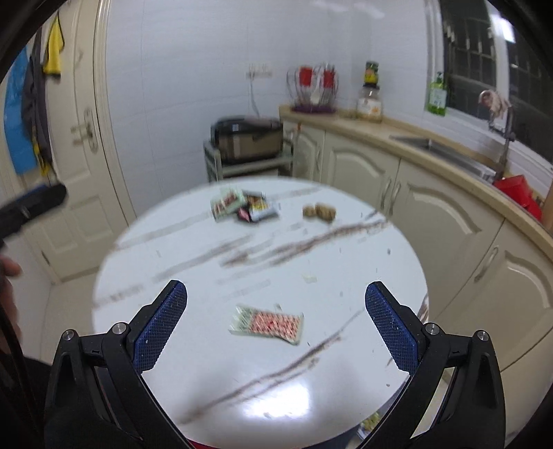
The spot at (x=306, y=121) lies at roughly 102.7 cm from the camera.
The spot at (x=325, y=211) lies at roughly 39.4 cm from the camera.
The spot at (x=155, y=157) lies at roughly 103.1 cm from the camera.
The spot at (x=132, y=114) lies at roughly 84.0 cm from the camera.
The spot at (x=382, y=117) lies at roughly 115.2 cm from the camera.
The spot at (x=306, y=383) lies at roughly 17.0 cm from the camera.
